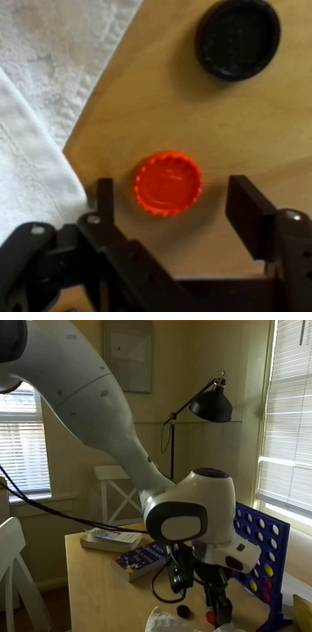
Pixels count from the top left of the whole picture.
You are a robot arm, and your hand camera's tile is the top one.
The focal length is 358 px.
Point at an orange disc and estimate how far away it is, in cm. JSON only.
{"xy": [168, 184], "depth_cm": 16.2}
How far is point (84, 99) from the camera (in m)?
0.140
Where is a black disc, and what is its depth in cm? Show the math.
Position in the image: (238, 38)
Edges: (195, 38), (280, 38)
Size in the image = 280 - 195 = 85 px
Physical size ≈ 3.1 cm
Depth = focal length * physical size / size in the image = 358 * 3.1 / 85 = 13.1 cm
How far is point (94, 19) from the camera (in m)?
0.121
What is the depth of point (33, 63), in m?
0.134
